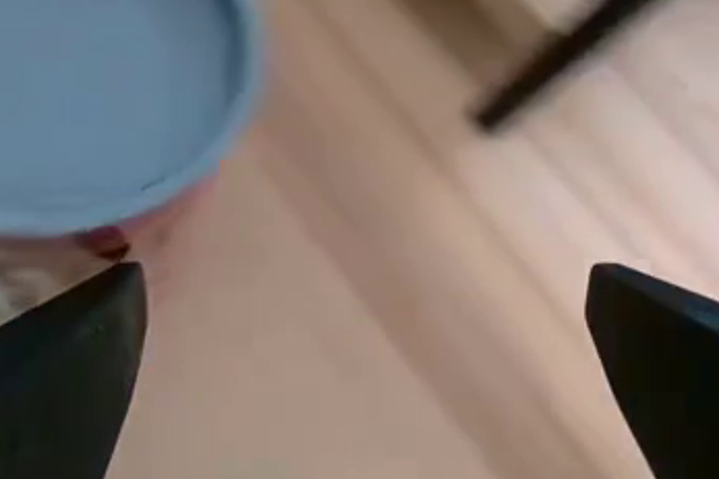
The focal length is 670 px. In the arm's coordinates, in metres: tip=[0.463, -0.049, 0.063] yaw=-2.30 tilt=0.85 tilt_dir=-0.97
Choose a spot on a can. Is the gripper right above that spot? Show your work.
Can: at (17, 52)
Going straight down, the gripper lands at: (281, 365)
Error right in the picture ~ -0.059 m
Error up in the picture ~ 0.025 m
Picture right, in the arm's axes = (cos(yaw), sin(yaw)) = (cos(-2.30), sin(-2.30)) = (-0.666, -0.746)
Picture up, in the arm's axes = (-sin(yaw), cos(yaw)) = (0.746, -0.666)
Move = error right * picture right + error up * picture up = -0.059 * (-0.666, -0.746) + 0.025 * (0.746, -0.666) = (0.058, 0.027) m
New position = tip + move = (0.463, -0.049) + (0.058, 0.027) = (0.521, -0.022) m
Length of the move = sqrt(0.058**2 + 0.027**2) = 0.064 m
Lined up (within 0.02 m)? 0.064 >= 0.02, so no
